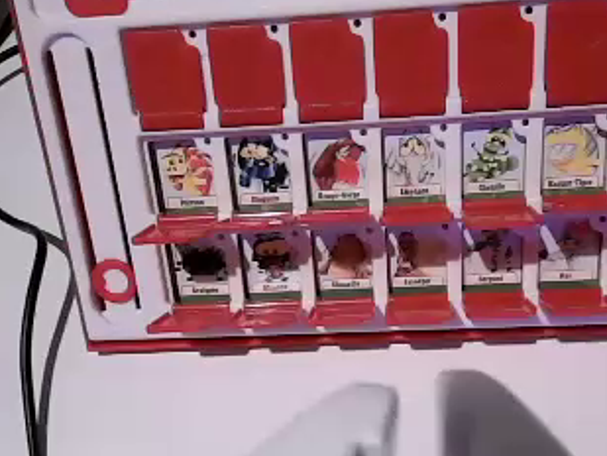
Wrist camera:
<question>How much jaw opening does the red board located at (x=497, y=38) require?</question>
<answer>27 mm</answer>
<question>Compute the depth of the red board located at (x=497, y=38) in camera coordinates.</question>
<answer>250 mm</answer>
<question>Tell me how far into the scene the red plastic flap-board game located at (x=376, y=111) sits, measured from the camera.</question>
<answer>263 mm</answer>
<question>how far is the red board located at (x=497, y=38) from the red plastic flap-board game located at (x=376, y=111) in real life</question>
<answer>51 mm</answer>
